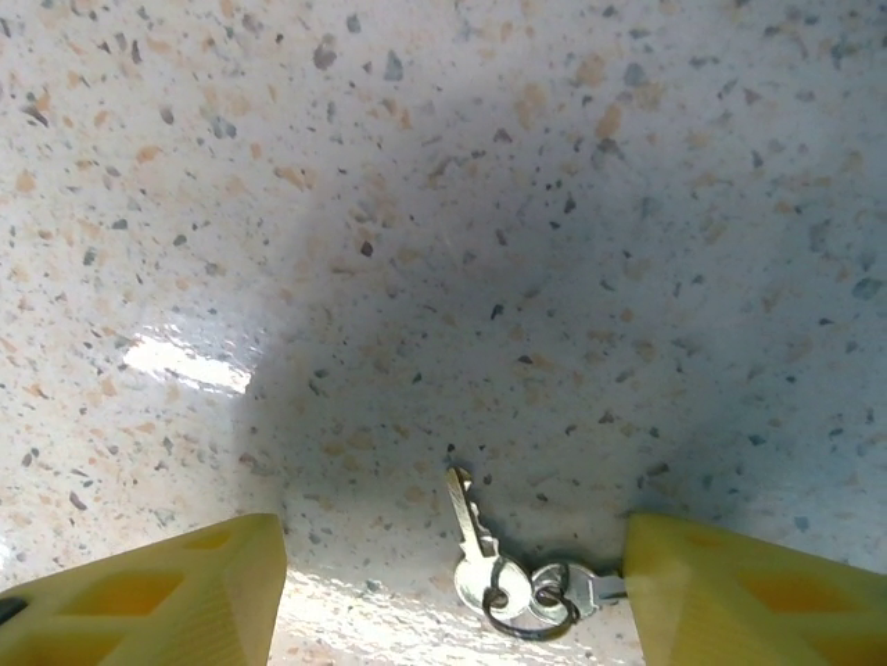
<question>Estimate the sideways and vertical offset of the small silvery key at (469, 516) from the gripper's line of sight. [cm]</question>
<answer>0.3 cm to the right and 0.2 cm up in the gripper frame.</answer>
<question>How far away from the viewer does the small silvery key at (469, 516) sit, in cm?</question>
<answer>9.5 cm or so.</answer>
